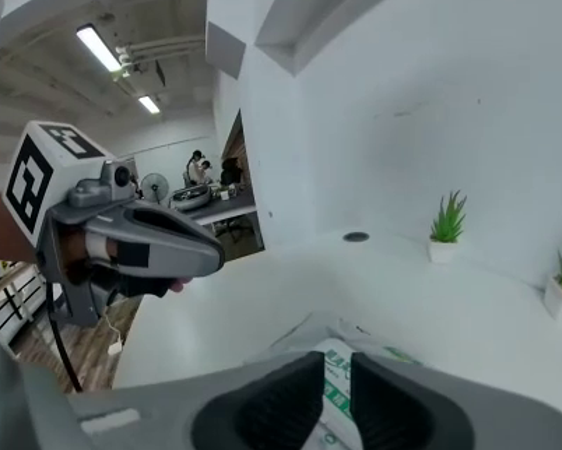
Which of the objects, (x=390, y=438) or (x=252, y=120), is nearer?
(x=390, y=438)

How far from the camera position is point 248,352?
24.2 cm

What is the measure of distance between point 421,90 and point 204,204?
5.473 feet

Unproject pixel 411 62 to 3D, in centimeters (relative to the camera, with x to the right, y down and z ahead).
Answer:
(23.7, -34.3, 32.1)

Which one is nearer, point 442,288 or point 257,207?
point 442,288

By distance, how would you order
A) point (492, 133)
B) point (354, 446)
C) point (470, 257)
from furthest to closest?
point (470, 257) > point (492, 133) > point (354, 446)

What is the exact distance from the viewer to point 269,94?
856mm

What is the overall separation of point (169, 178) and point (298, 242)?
5403 mm

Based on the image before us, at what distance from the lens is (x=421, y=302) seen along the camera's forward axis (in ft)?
0.782

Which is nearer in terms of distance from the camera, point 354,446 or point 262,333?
point 354,446

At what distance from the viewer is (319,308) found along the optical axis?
0.291 m

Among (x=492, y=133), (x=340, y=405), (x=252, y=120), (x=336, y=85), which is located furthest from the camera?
(x=252, y=120)

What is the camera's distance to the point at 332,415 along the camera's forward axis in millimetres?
111

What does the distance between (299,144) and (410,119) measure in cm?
59.4

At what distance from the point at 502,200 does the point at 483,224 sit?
5.6 centimetres

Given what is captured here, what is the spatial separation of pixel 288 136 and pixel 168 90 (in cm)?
496.5

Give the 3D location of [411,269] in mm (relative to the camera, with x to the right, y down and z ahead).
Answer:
(230, 76, 319)

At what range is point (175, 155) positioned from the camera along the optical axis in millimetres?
5006

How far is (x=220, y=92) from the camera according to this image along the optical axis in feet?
9.598

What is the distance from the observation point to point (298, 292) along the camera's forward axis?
1.122 ft

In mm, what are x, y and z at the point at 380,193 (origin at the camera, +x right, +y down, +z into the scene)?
(255, -88, 506)

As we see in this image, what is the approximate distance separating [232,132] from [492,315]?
2716 millimetres

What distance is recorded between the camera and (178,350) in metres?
0.271
